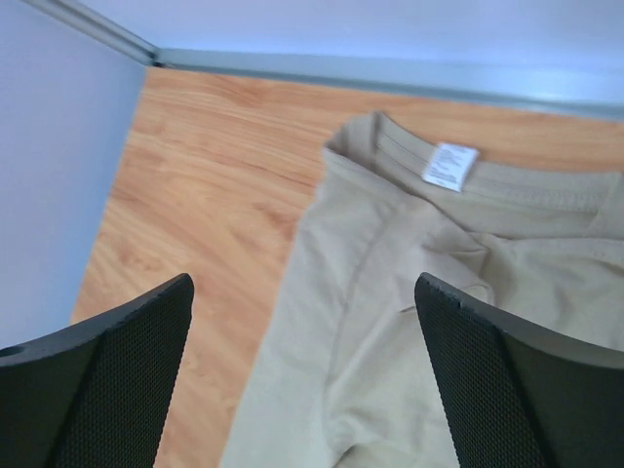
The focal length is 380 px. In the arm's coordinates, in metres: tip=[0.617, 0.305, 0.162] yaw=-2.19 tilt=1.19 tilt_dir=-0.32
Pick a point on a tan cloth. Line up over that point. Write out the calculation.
Tan cloth: pixel (341, 394)
Where the gripper would land: (434, 298)
Offset right in the picture: about -0.079 m
Offset up in the picture: about -0.071 m
Picture right, in the arm's axes = (cos(yaw), sin(yaw)) = (cos(-2.19), sin(-2.19)) = (-0.580, -0.814)
Picture up, in the arm's axes = (-sin(yaw), cos(yaw)) = (0.814, -0.580)
Move = offset right * picture right + offset up * picture up = -0.079 * (-0.580, -0.814) + (-0.071) * (0.814, -0.580) = (-0.012, 0.105) m
Target = tip + move = (0.617, 0.305) + (-0.012, 0.105) = (0.605, 0.410) m
Distance to move = sqrt((-0.012)^2 + 0.105^2) = 0.106 m
Already lined up (within 0.02 m)? 0.106 >= 0.02, so no
